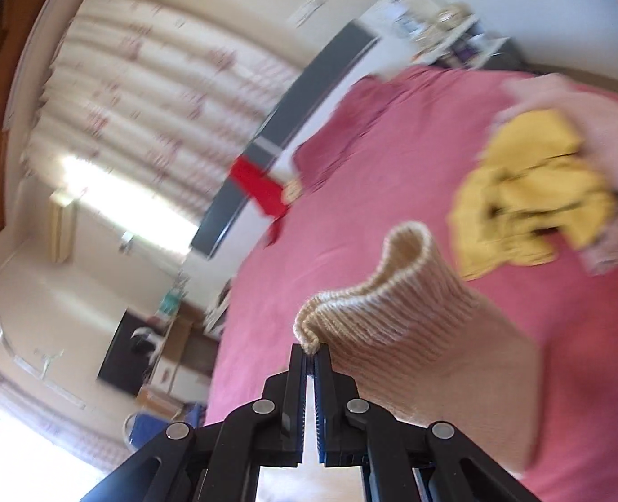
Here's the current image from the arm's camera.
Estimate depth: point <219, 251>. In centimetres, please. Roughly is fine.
188

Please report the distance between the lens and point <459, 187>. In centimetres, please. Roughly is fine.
46

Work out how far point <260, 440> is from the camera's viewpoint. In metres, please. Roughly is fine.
0.06

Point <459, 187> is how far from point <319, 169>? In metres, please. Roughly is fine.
0.90

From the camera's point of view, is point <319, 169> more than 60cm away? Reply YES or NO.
YES

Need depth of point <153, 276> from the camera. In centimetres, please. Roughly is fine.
210

